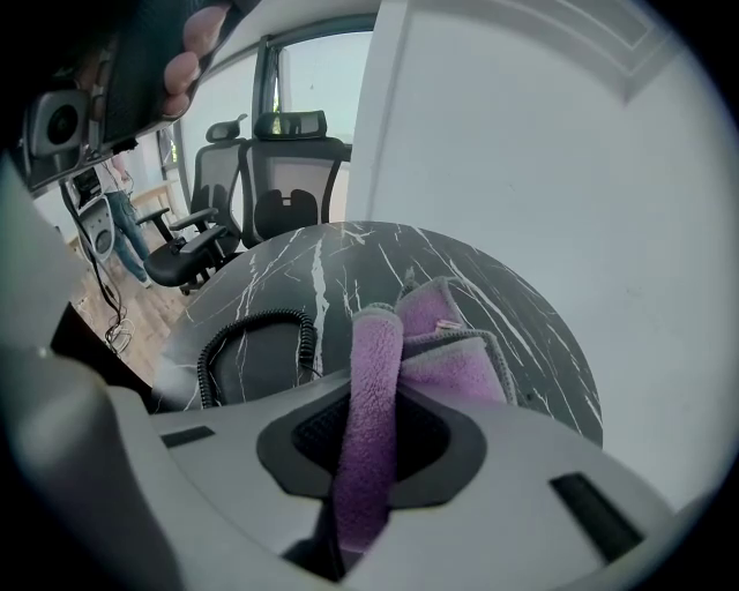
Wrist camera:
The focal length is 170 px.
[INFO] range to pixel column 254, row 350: 7 inches
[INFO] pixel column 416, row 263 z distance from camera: 15 inches
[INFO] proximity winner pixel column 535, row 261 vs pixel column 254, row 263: Pixel column 254, row 263
